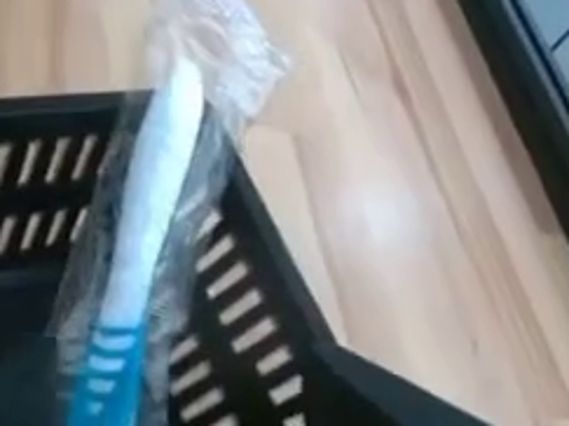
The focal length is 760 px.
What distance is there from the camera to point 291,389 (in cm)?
15.8

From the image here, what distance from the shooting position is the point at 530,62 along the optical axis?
37.2cm

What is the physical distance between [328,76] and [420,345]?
0.371ft

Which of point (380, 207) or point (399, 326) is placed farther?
point (380, 207)

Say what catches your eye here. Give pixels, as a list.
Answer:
- clear wrapper (129,258)

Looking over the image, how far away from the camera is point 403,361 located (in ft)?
0.81

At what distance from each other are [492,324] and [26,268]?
17.0cm

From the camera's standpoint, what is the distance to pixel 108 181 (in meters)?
0.16

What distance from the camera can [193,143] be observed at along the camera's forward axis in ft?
0.52

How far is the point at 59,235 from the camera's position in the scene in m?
0.18

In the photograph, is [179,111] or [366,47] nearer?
[179,111]

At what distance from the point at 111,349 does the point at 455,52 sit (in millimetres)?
279

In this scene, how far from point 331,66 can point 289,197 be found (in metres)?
0.08

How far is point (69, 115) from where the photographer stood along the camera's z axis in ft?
0.50

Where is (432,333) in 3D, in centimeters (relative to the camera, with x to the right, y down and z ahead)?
(4.6, 4.0, 26.3)

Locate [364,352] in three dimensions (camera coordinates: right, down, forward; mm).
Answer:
(23, 43, 241)

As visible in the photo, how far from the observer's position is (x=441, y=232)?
0.29 metres

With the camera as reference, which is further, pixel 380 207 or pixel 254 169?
pixel 380 207
